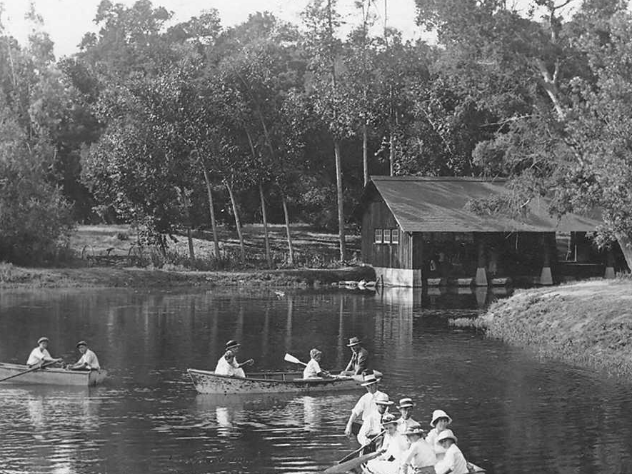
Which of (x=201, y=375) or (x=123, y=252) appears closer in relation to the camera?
(x=201, y=375)

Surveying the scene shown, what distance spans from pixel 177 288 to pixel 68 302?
33.6ft

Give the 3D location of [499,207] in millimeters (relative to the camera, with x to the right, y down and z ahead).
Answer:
(10518, -1698, 60975)

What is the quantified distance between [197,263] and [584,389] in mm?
44865

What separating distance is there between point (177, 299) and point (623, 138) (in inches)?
1086

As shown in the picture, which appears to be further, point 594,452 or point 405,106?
point 405,106

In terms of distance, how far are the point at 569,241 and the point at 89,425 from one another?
47.4 meters

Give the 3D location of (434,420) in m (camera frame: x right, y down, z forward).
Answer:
(2.09, 3.23, 18.69)

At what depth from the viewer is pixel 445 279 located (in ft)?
209

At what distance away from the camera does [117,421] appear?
24506 millimetres

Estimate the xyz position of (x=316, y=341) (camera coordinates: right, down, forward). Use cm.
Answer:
(2, 387, 3923)

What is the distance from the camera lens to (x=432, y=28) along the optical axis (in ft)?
192

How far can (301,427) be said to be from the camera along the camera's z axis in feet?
79.4

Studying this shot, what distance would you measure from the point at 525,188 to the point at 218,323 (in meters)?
18.9

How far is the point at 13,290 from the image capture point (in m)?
60.3

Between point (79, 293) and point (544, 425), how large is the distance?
39.9 meters

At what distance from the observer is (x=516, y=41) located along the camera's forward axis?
53.2 meters

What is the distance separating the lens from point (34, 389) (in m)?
29.5

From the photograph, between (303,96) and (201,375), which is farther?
(303,96)

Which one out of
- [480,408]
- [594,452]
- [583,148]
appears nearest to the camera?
[594,452]

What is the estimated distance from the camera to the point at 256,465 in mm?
20200

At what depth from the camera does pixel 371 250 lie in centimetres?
6817

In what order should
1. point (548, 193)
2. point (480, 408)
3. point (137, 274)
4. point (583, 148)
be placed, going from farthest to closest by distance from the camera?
point (137, 274)
point (548, 193)
point (583, 148)
point (480, 408)
